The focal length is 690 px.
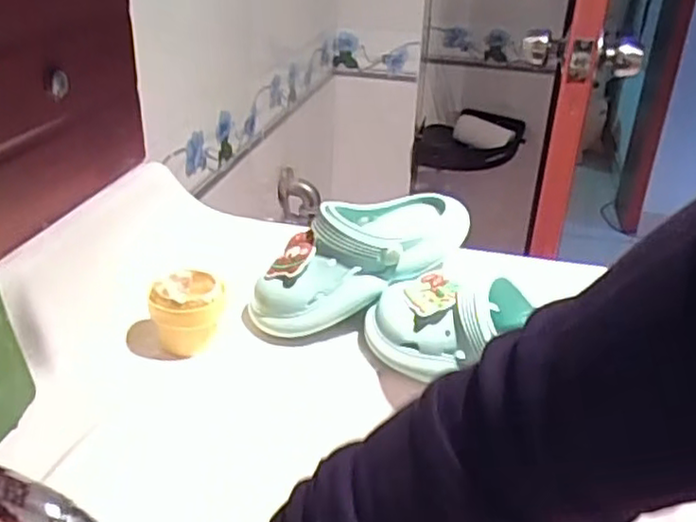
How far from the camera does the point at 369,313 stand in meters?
0.568

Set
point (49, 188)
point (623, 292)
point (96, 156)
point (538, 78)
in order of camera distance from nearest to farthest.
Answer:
point (623, 292), point (49, 188), point (96, 156), point (538, 78)

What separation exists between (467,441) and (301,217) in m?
1.028

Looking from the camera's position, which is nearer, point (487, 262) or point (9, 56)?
point (9, 56)

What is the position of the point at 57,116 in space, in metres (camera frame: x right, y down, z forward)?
(-0.214, -0.106, 0.511)

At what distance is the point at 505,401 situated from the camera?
10.27 inches

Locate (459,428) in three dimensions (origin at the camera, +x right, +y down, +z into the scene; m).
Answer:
(0.044, 0.066, 0.271)

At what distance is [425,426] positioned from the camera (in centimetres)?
28.8

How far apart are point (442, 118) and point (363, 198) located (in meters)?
0.350

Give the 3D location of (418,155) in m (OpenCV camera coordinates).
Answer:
(0.166, -0.247, 1.625)

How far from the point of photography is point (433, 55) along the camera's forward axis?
1719 millimetres

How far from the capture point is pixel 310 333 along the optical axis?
1.851 ft

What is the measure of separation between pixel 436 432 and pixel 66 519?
14.4 centimetres

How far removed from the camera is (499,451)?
26.0 cm

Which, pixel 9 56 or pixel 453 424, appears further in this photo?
pixel 9 56

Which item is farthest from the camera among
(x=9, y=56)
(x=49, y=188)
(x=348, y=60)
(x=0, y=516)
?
(x=348, y=60)

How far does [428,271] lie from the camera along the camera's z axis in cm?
57.3

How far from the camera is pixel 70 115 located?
0.532 metres

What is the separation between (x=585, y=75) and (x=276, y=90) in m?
0.476

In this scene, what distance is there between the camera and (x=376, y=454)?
30.4 cm

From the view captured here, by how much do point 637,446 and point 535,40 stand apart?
0.934 metres

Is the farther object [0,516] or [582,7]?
[582,7]

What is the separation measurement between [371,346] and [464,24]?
1.377 m
